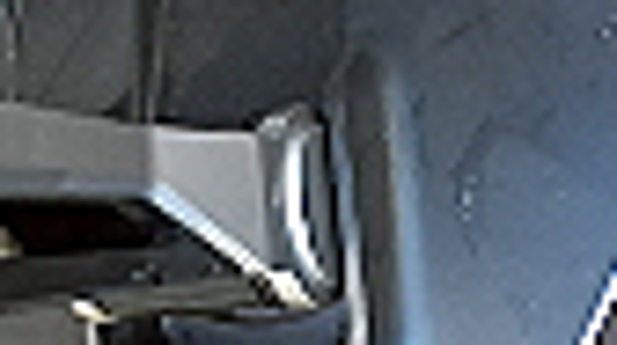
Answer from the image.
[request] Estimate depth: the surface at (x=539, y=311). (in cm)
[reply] approximately 37.5 cm
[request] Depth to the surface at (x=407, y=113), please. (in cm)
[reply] approximately 43.0 cm
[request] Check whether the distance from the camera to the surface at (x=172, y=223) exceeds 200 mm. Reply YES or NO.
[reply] YES
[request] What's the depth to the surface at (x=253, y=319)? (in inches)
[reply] approximately 18.9 in
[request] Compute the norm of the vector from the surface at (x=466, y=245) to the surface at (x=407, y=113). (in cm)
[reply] approximately 9.7 cm
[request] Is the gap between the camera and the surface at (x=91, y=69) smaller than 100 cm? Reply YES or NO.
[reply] YES
